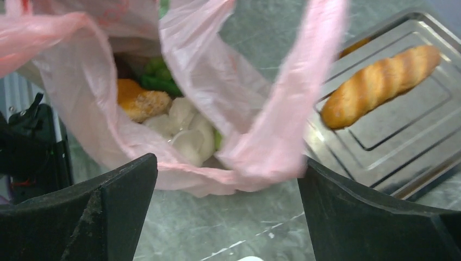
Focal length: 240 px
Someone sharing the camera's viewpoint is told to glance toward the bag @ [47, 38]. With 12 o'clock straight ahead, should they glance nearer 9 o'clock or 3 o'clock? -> 9 o'clock.
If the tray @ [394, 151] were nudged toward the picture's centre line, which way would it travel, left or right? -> Left.
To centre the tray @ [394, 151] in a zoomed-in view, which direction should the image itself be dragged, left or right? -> Left.
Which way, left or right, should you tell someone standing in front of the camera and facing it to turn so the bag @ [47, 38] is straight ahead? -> Right.
